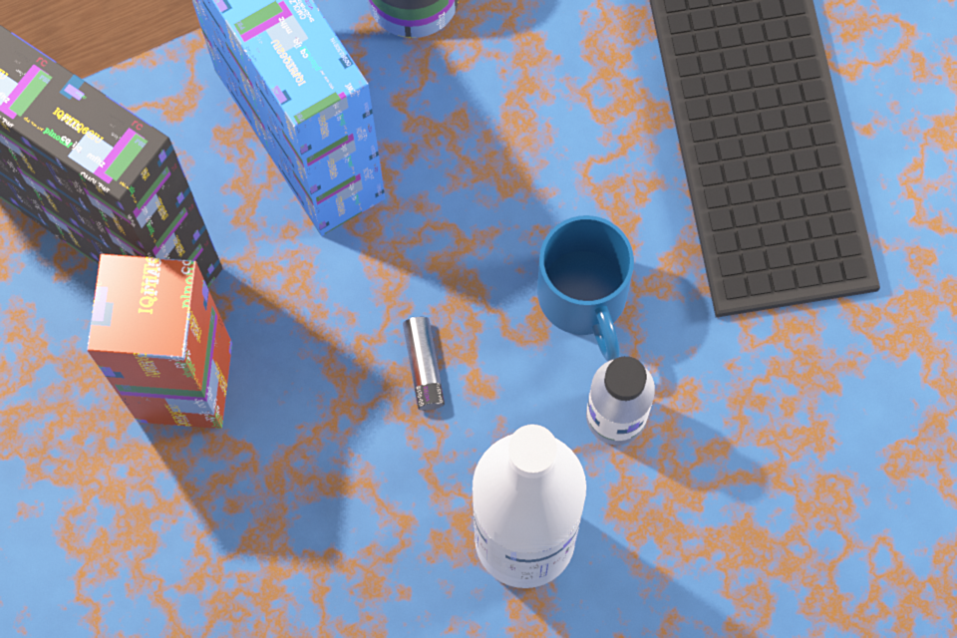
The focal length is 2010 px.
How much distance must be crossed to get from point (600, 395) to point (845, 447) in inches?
8.43

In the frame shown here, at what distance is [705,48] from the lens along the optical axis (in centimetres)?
162.4

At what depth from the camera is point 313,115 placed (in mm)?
1380

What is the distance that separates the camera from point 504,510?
1.319m

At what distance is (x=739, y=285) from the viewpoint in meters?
1.566

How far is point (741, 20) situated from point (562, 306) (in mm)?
299

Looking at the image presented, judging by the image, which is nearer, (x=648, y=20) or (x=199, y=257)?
(x=199, y=257)

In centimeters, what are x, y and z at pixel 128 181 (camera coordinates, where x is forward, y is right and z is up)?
(131.5, -22.9, 9.0)

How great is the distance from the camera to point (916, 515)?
60.25 inches

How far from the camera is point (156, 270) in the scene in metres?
1.375

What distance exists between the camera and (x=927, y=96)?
1.629 meters

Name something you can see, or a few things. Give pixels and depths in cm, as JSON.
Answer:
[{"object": "keyboard", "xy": [764, 153], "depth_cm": 159.8}, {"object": "battery", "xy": [423, 363], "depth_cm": 154.6}]

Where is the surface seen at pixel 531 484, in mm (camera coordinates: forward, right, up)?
(1271, 34, -105)

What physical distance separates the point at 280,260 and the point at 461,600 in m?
0.305

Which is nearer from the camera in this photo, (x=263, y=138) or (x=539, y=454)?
(x=539, y=454)

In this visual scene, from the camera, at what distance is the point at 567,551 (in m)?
1.445

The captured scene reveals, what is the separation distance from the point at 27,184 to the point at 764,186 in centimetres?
56.8
